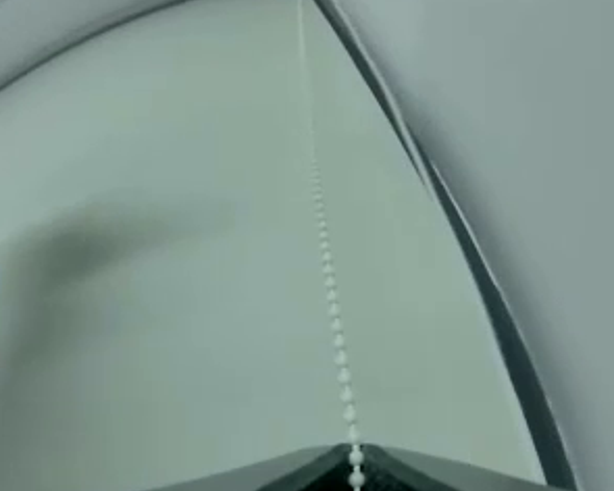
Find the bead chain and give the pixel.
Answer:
[331,290]

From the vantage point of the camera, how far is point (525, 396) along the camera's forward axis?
0.181 m

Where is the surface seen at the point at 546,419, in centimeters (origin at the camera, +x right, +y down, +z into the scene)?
(17.4, 12.4, 16.7)

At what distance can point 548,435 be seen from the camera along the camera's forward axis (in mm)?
160

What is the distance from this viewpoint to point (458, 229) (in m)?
0.272

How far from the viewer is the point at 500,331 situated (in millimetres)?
212

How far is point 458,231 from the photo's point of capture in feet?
0.889

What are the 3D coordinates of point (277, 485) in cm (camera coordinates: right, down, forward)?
(-0.9, 6.0, 6.6)

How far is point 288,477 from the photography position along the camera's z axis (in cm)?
7.0

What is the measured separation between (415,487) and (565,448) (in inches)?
7.57

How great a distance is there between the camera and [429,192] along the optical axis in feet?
0.993

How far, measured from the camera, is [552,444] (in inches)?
6.14
